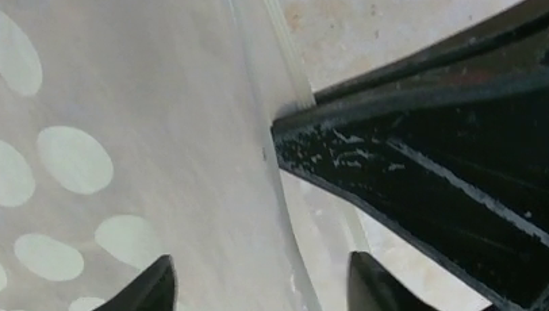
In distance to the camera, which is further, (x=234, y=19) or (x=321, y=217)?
(x=321, y=217)

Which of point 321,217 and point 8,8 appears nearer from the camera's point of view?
point 8,8

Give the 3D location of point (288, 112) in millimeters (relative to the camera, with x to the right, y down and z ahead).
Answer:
(4, -11, 158)

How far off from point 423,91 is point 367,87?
21 mm

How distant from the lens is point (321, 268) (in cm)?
32.6

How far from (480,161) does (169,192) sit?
195 millimetres

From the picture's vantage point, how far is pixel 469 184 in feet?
0.45

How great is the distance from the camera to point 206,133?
0.996ft

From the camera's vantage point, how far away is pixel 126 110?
11.46 inches

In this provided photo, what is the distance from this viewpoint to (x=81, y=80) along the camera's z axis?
0.28 m

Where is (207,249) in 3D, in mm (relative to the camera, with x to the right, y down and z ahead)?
(-36, 50, 307)

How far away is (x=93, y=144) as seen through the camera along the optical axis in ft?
0.94

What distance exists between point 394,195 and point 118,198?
0.18 metres

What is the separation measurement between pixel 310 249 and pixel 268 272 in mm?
27

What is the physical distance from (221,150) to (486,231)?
18.4 centimetres

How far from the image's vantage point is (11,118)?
27.5 cm

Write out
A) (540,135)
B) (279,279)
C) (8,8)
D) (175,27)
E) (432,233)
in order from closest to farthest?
1. (540,135)
2. (432,233)
3. (8,8)
4. (175,27)
5. (279,279)

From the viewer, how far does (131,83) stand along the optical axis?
0.29m

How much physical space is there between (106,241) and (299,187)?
0.348ft

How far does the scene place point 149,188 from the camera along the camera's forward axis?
0.30 m

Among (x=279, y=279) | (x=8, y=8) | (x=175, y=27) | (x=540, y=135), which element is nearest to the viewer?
(x=540, y=135)

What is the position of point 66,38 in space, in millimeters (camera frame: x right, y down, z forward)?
(-99, -56, 281)

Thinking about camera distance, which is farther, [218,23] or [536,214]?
[218,23]
